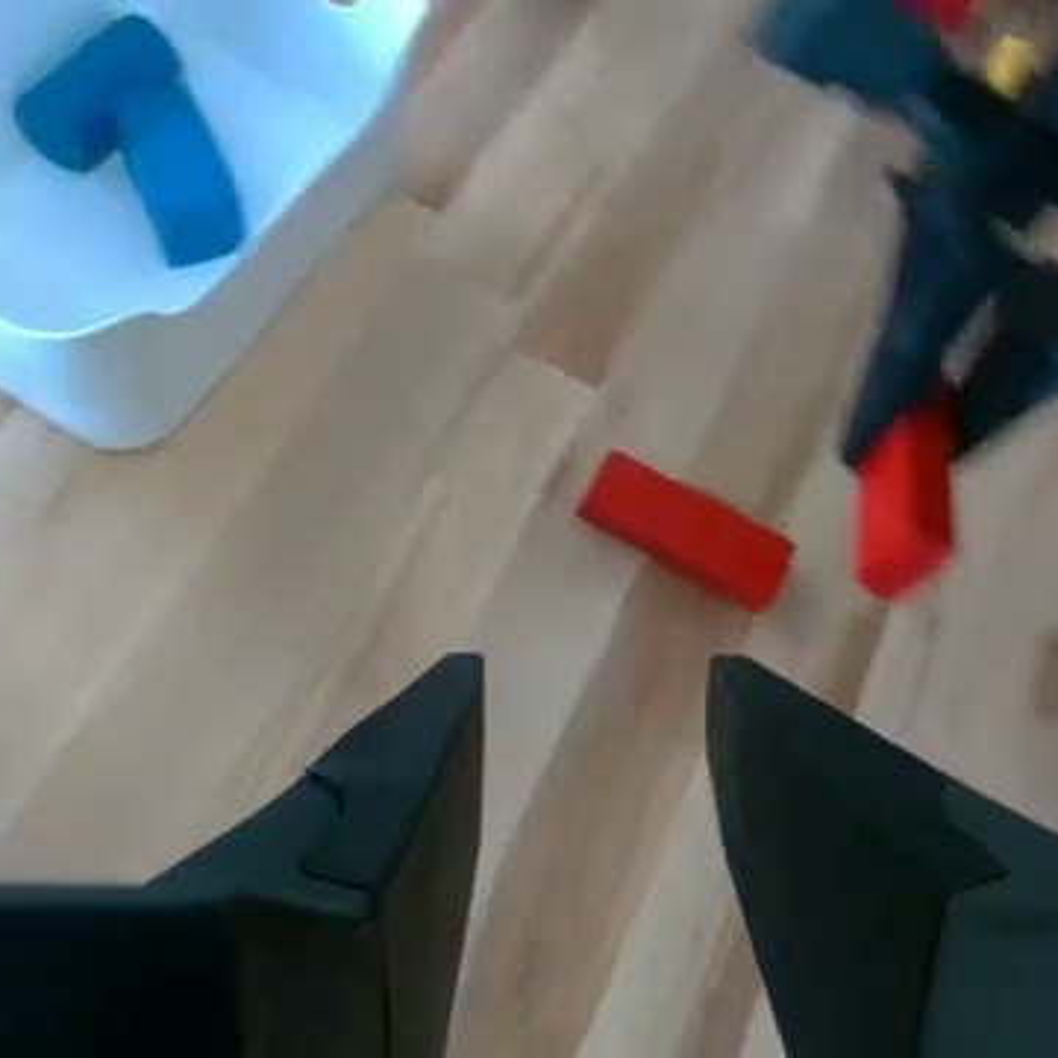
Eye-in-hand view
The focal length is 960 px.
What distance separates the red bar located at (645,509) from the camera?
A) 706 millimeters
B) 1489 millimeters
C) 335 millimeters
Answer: C
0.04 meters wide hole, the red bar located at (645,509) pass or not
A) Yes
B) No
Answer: A
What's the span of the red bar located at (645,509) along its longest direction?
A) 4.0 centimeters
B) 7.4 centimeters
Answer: B
